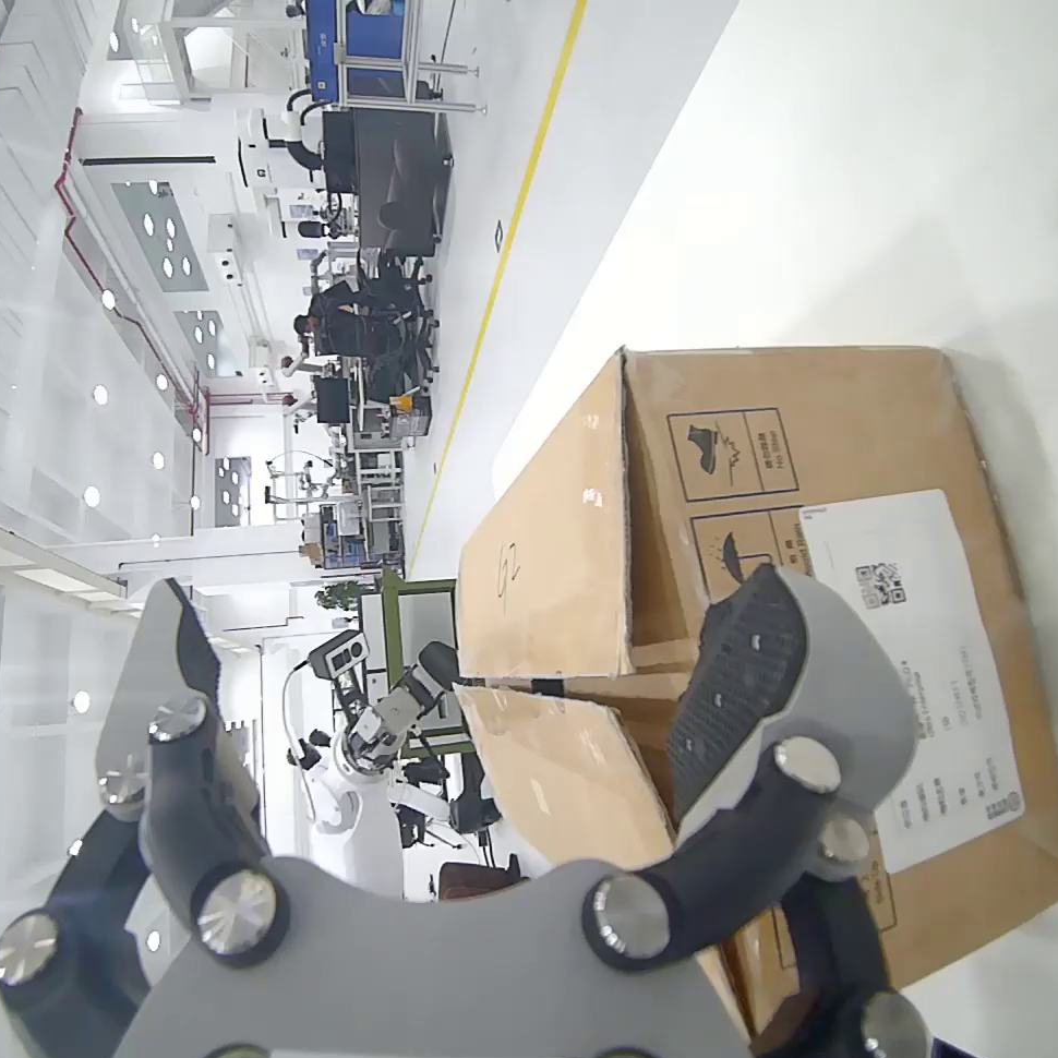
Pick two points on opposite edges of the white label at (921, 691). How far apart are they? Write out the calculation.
True size ≈ 13.0 cm
Edges: (874, 498), (959, 844)
Apparent size = √((959 − 874)² + (844 − 498)²) = 356 px
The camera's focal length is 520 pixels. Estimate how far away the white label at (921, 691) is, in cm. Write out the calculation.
Depth = focal length × true size ÷ apparent size = 520 × 13.0 ÷ 356 = 19.0 cm
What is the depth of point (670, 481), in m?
0.180
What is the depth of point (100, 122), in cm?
493.9
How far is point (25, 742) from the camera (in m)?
4.632
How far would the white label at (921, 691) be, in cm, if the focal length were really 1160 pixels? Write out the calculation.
Depth = focal length × true size ÷ apparent size = 1160 × 13.0 ÷ 356 = 42.4 cm
